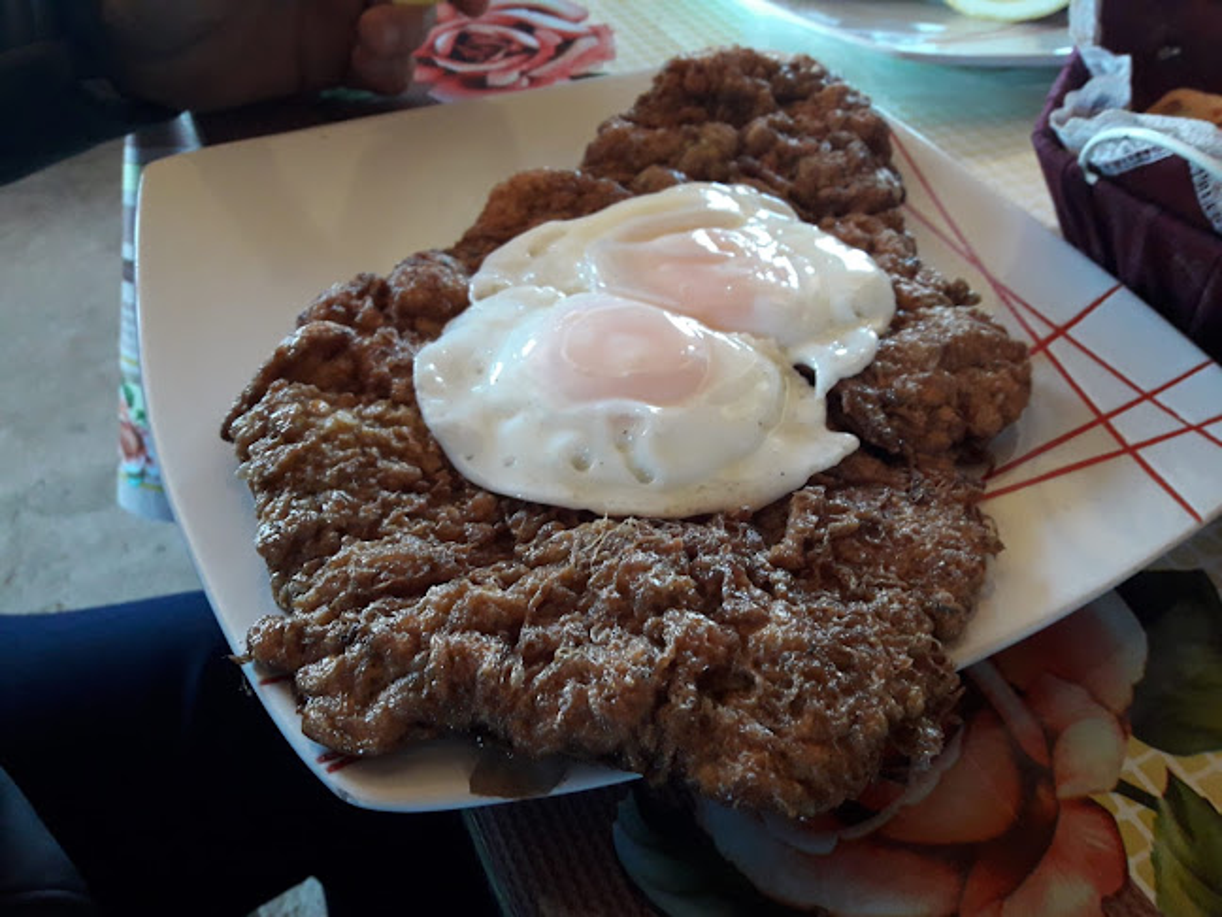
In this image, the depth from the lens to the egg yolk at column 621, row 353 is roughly thirty-eight centimetres.
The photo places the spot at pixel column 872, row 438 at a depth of thirty-eight centimetres.
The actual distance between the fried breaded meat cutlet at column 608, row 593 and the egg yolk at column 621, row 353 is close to eight centimetres.
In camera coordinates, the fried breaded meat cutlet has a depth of thirty-three centimetres.
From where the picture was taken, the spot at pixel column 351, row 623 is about thirty-three centimetres away.
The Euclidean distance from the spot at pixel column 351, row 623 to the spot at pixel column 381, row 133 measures twenty-two centimetres.
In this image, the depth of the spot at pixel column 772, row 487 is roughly thirty-six centimetres.
